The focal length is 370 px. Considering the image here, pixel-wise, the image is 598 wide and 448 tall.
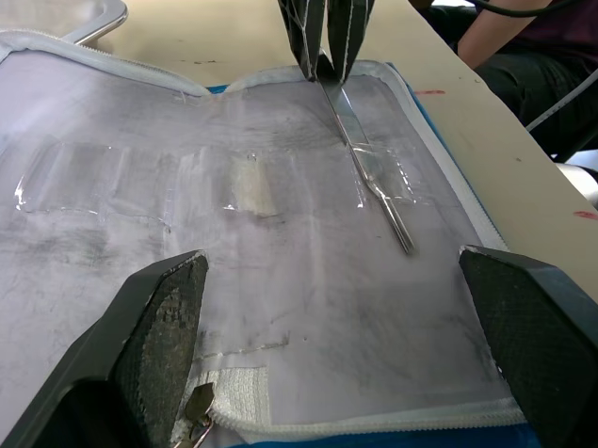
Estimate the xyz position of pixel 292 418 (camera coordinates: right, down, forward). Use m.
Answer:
(-0.001, 0.040, 0.076)

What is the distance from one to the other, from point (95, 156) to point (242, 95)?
63 mm

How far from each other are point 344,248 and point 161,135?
80mm

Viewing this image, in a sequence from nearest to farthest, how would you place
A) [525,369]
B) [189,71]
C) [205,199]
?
[525,369] < [205,199] < [189,71]

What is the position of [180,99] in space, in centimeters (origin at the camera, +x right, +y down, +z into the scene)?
(-4.9, -5.2, 15.4)

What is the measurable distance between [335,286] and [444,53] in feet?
0.592

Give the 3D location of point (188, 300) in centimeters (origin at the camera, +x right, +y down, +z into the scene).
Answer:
(-2.6, 1.8, 8.6)

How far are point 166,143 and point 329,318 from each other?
0.085m

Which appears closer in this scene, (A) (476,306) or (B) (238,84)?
(A) (476,306)

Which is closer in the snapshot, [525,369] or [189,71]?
[525,369]

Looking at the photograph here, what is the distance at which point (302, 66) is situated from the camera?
0.156m

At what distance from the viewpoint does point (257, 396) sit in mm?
79

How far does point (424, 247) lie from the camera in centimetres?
10.4

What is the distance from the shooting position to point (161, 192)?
0.115 meters

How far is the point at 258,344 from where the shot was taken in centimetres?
8.8

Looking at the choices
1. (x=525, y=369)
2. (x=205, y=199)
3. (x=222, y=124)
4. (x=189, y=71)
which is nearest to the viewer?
(x=525, y=369)

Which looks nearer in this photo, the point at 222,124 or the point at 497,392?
the point at 497,392

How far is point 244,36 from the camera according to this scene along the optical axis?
0.720ft

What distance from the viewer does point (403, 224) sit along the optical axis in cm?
10.9

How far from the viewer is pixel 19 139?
124mm

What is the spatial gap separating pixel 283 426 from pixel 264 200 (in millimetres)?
64

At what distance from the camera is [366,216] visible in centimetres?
11.1

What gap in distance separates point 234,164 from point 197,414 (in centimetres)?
7.7
